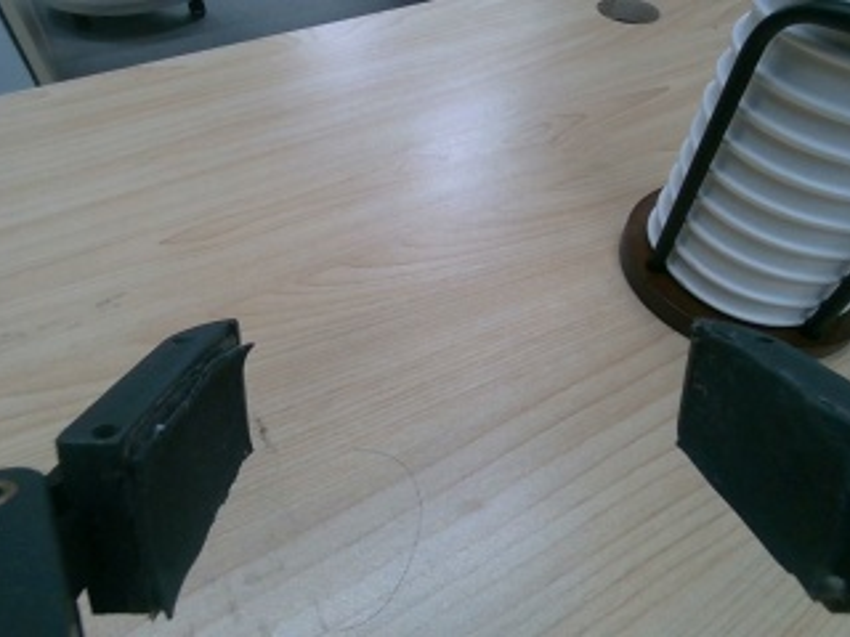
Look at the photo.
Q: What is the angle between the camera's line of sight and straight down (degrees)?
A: 40
